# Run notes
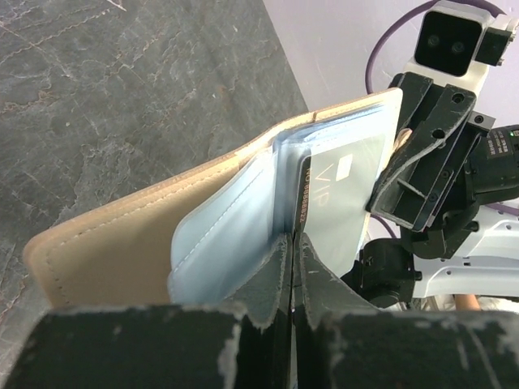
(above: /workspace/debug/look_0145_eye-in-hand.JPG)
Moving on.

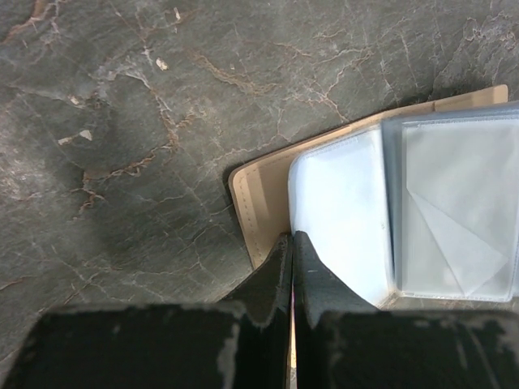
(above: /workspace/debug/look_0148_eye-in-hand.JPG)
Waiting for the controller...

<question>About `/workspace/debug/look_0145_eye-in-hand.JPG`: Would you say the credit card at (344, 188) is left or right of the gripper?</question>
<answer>Relative to the end effector, the credit card at (344, 188) falls on the right.</answer>
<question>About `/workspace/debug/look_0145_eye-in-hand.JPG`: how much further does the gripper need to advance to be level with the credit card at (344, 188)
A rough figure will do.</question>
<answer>Along where the gripper points, the separation between its tips and the credit card at (344, 188) is 2 cm.</answer>
